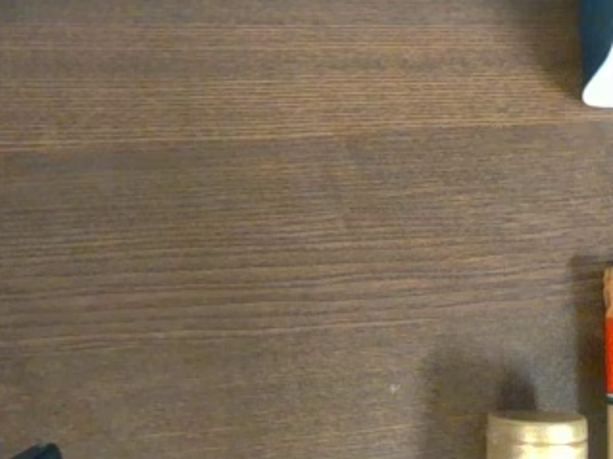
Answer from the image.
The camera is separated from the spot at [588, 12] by 13 inches.
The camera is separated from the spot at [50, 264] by 13 inches.
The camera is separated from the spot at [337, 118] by 14 inches.
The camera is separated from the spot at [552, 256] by 13 inches.
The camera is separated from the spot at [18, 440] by 13 inches.
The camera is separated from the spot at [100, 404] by 13 inches.
